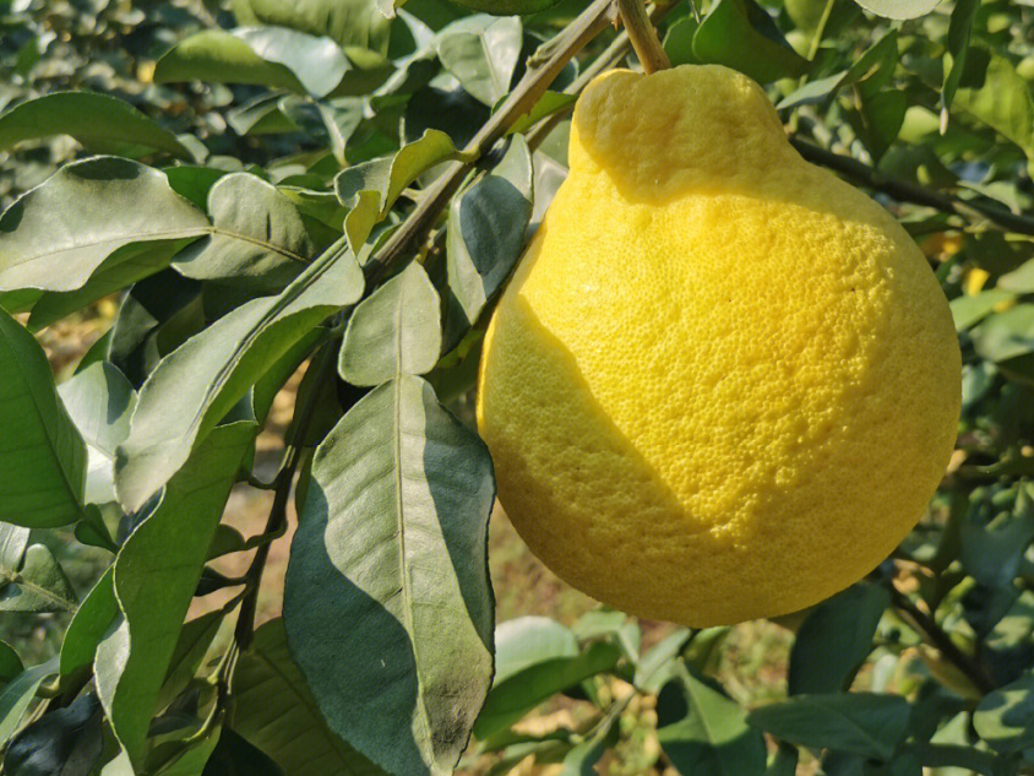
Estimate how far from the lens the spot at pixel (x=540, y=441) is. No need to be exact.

15 inches

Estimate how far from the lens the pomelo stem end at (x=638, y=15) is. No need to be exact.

15 inches

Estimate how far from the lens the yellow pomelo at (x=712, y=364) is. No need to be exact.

14 inches

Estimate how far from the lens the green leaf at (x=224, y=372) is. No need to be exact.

14 inches

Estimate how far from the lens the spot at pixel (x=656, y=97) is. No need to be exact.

16 inches

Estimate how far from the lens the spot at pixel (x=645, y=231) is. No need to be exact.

15 inches

